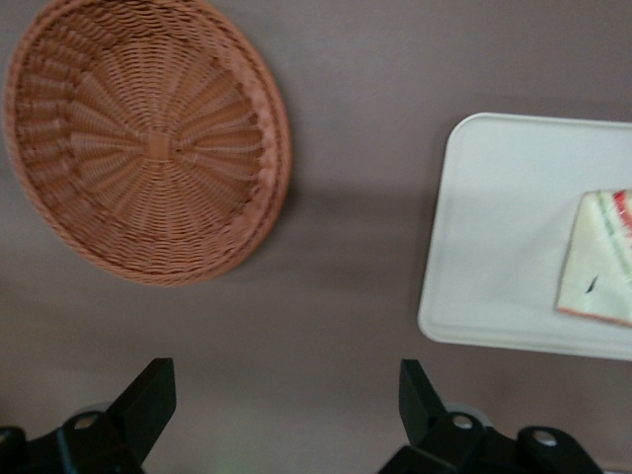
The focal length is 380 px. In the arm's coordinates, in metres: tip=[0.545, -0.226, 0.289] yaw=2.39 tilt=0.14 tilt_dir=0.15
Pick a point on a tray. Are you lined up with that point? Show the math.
Tray: at (493, 246)
Going straight down, the gripper lands at: (328, 219)
Offset right in the image ≈ 0.187 m
Offset up in the image ≈ -0.029 m
Image right, in the arm's axes = (cos(yaw), sin(yaw)) = (cos(2.39), sin(2.39)) = (-0.731, 0.683)
Image up, in the arm's axes = (-sin(yaw), cos(yaw)) = (-0.683, -0.731)
Move = offset right × image right + offset up × image up = 0.187 × (-0.731, 0.683) + (-0.029) × (-0.683, -0.731) = (-0.117, 0.149) m
New position = tip + move = (0.545, -0.226) + (-0.117, 0.149) = (0.428, -0.077) m
Length of the move = √((-0.117)² + 0.149²) = 0.189 m
Lined up (within 0.02 m)? 0.189 ≥ 0.02, so no
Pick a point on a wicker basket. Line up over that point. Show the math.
Wicker basket: at (148, 138)
Going straight down, the gripper lands at: (328, 219)
Offset right in the image ≈ -0.196 m
Offset up in the image ≈ 0.092 m
Image right, in the arm's axes = (cos(yaw), sin(yaw)) = (cos(2.39), sin(2.39)) = (-0.731, 0.683)
Image up, in the arm's axes = (-sin(yaw), cos(yaw)) = (-0.683, -0.731)
Move = offset right × image right + offset up × image up = -0.196 × (-0.731, 0.683) + 0.092 × (-0.683, -0.731) = (0.080, -0.201) m
New position = tip + move = (0.545, -0.226) + (0.080, -0.201) = (0.625, -0.427) m
Length of the move = √(0.080² + (-0.201)²) = 0.216 m
Lined up to begin with (within 0.02 m)? 0.216 ≥ 0.02, so no
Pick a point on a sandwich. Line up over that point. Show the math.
Sandwich: at (598, 259)
Going straight down, the gripper lands at: (328, 219)
Offset right in the image ≈ 0.304 m
Offset up in the image ≈ -0.043 m
Image right, in the arm's axes = (cos(yaw), sin(yaw)) = (cos(2.39), sin(2.39)) = (-0.731, 0.683)
Image up, in the arm's axes = (-sin(yaw), cos(yaw)) = (-0.683, -0.731)
Move = offset right × image right + offset up × image up = 0.304 × (-0.731, 0.683) + (-0.043) × (-0.683, -0.731) = (-0.193, 0.239) m
New position = tip + move = (0.545, -0.226) + (-0.193, 0.239) = (0.352, 0.013) m
Length of the move = √((-0.193)² + 0.239²) = 0.307 m
Lined up to begin with (within 0.02 m)? 0.307 ≥ 0.02, so no
